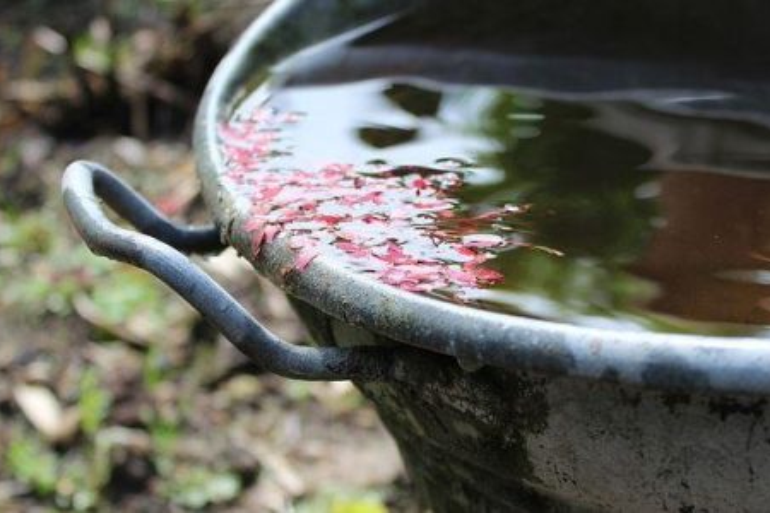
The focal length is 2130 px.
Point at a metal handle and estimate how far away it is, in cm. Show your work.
Pixel: (194, 281)
Edges: (64, 182), (365, 380)
Span in pixels = sqrt((365 - 64)^2 + (380 - 182)^2) = 360 px
Real span ≈ 11.0 cm
Distance = focal length * real span / span in pixels = 2130 * 11.0 / 360 = 65.1 cm
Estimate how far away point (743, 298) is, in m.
0.641
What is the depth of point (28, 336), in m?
1.076
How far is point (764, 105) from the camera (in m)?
0.816
